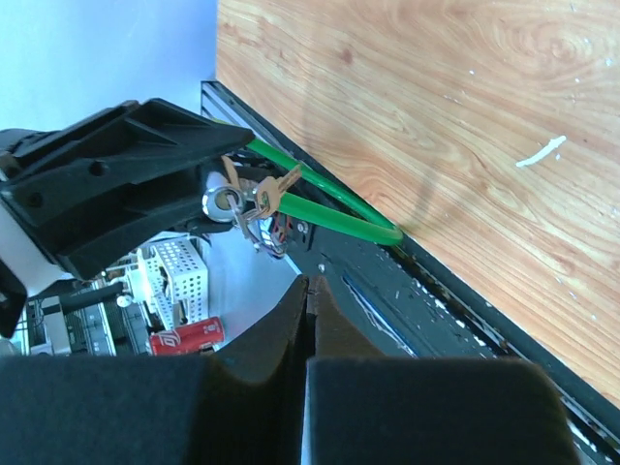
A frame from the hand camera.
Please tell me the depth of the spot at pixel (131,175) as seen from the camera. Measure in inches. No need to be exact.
9 in
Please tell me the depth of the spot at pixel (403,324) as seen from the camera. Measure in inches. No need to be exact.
15 in
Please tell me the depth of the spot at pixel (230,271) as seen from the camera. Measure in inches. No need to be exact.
31 in
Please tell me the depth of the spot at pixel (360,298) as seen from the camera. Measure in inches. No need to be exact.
17 in
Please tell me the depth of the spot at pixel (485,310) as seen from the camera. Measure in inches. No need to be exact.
12 in
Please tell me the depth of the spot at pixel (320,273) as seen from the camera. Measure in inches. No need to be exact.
19 in
